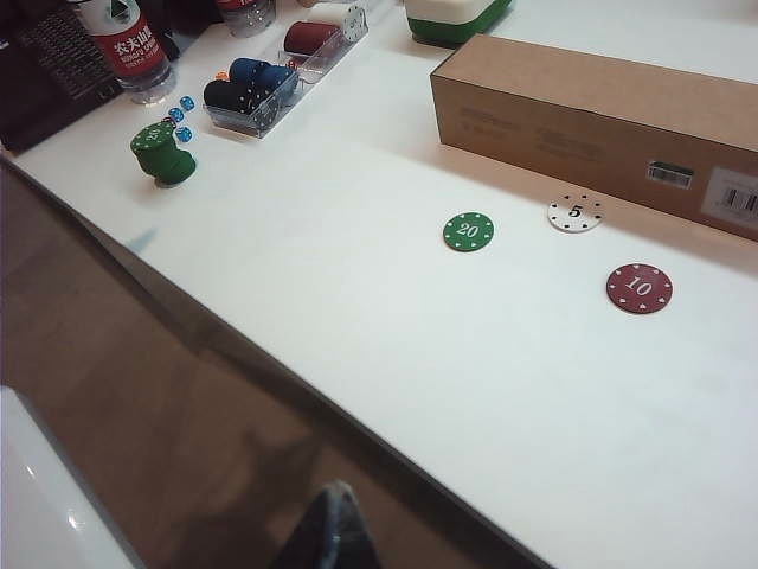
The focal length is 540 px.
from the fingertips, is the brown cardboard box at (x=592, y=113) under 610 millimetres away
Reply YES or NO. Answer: YES
